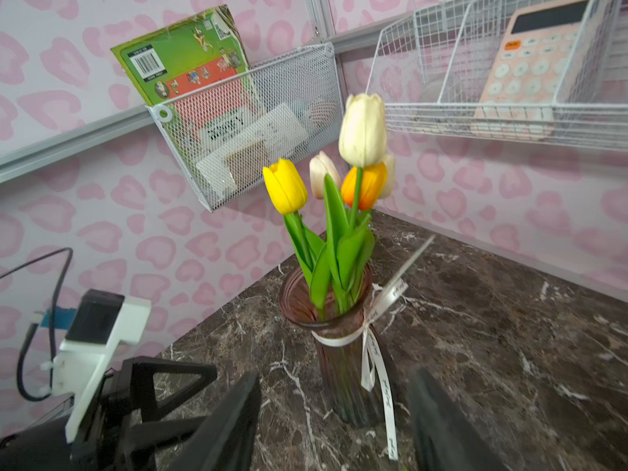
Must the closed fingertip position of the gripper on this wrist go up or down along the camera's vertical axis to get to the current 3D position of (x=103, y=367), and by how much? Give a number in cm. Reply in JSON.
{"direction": "down", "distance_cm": 3.9}

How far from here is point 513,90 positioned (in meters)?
0.287

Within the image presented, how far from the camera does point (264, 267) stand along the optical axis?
28.66 inches

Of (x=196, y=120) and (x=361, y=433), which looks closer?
(x=361, y=433)

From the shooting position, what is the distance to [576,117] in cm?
24.3

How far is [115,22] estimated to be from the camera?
440mm

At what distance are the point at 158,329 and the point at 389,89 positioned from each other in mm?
720

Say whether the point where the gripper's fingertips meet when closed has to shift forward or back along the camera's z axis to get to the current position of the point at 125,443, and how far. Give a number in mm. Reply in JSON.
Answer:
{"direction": "forward", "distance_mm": 84}

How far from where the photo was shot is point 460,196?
0.543 m

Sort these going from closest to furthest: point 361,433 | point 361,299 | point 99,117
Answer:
point 361,299 → point 361,433 → point 99,117

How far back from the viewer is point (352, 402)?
32.6cm

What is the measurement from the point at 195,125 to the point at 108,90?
0.158 meters

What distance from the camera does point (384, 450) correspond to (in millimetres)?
327

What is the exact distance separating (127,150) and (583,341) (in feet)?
2.551

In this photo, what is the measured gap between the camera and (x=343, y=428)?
36.1cm

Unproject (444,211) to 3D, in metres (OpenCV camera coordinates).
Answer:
(0.304, -0.052, 0.594)

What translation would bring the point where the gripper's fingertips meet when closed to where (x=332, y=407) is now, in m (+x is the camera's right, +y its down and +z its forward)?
(0.022, 0.186, 0.292)

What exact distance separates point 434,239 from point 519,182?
18.9cm

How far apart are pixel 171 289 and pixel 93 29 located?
0.453 meters

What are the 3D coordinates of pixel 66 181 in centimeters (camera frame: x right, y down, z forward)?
(-41.4, -8.5, 46.9)

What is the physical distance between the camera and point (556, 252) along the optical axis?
0.440 metres

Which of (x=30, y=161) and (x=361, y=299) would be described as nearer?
(x=361, y=299)

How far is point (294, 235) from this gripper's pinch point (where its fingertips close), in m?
0.177

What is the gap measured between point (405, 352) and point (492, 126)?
32.2cm

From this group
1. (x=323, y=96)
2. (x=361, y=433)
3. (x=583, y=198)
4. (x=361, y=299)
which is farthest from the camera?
(x=323, y=96)

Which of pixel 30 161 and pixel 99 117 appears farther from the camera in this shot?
pixel 99 117

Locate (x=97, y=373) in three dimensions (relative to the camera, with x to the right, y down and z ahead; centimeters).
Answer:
(-15.4, 9.2, 19.9)
